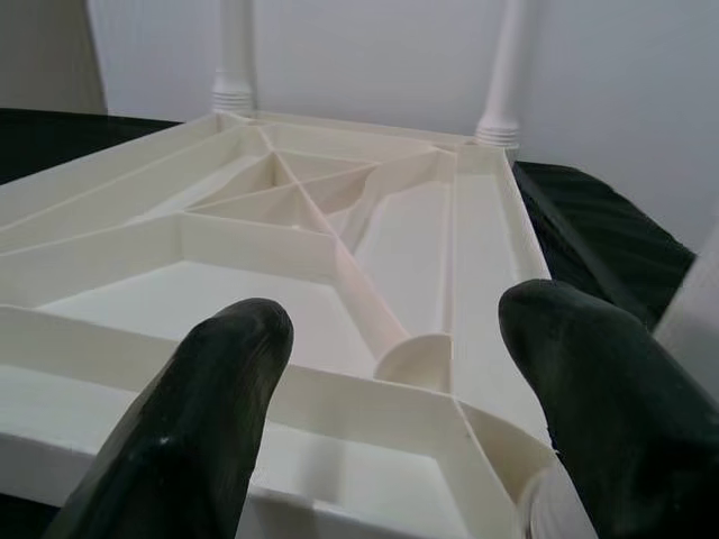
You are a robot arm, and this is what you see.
For this image, is the surface at (148, 193) less than 510 millimetres away from the camera?
yes
Please tell me the depth of the surface at (83, 335) as seen from the camera. Say it as you would aloud.
one hundred fifty-nine millimetres
Give me the depth of the surface at (364, 518). Say it as you would aloud.
one hundred one millimetres
How far back from the surface at (276, 209) is the surface at (506, 154) along the optical axis? Say it as you would aloud.
one hundred sixty-seven millimetres
Range to the surface at (212, 358)? Say it as you would aloud.
sixty-nine millimetres
From this vantage point, how far off is the surface at (589, 322)? Say it as you would aloud.
seventy-six millimetres
